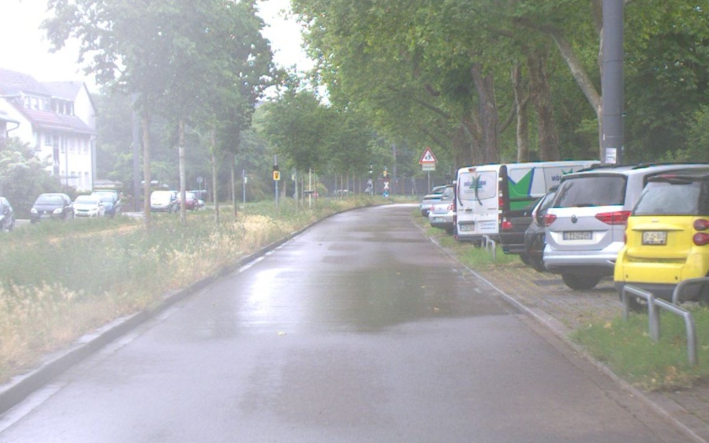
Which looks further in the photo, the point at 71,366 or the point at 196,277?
the point at 196,277

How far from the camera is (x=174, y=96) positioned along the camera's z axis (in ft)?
111

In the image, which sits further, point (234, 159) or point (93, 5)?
point (234, 159)

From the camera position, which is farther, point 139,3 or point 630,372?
point 139,3

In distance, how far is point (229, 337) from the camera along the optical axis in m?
20.3

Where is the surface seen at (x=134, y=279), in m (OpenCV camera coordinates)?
(-2.68, 0.70, 26.06)

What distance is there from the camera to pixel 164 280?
27.1 metres

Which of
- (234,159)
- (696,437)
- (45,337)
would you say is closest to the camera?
(696,437)

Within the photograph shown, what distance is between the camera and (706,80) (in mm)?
64034

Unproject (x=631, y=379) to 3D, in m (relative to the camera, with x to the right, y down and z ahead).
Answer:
(2.06, 1.17, 15.92)

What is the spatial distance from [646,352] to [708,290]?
5260 millimetres

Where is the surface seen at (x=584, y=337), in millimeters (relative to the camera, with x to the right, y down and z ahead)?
(2109, 1059, 19642)

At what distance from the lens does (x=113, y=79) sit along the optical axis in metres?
33.6

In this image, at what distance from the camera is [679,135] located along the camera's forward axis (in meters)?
67.0

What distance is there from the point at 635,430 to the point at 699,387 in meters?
1.91

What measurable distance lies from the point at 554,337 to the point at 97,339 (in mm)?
4301

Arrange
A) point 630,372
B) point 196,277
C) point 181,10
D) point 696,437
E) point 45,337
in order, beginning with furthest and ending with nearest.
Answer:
point 181,10 → point 196,277 → point 45,337 → point 630,372 → point 696,437

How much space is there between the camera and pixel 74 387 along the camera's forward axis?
15.5m

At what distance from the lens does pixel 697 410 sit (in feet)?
45.0

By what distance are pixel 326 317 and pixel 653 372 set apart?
851cm

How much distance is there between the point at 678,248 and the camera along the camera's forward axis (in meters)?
21.9

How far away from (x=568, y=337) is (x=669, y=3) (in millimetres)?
29274

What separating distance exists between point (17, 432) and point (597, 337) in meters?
7.58
